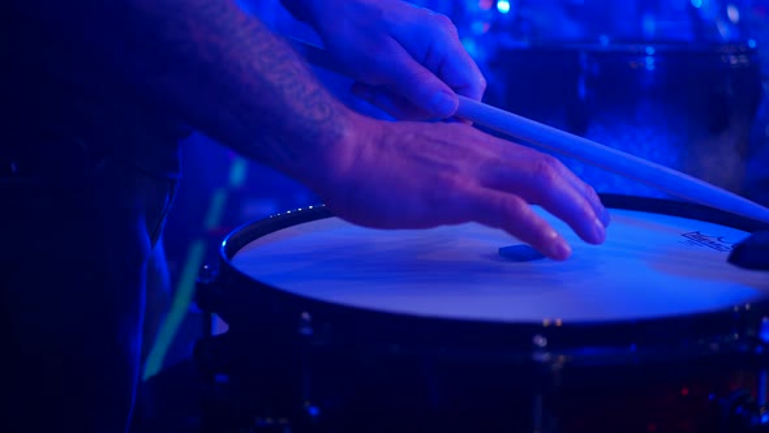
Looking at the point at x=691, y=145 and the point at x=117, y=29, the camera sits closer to the point at x=117, y=29.
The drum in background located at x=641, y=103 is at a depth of 123.6cm.
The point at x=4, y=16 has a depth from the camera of 75.1cm.
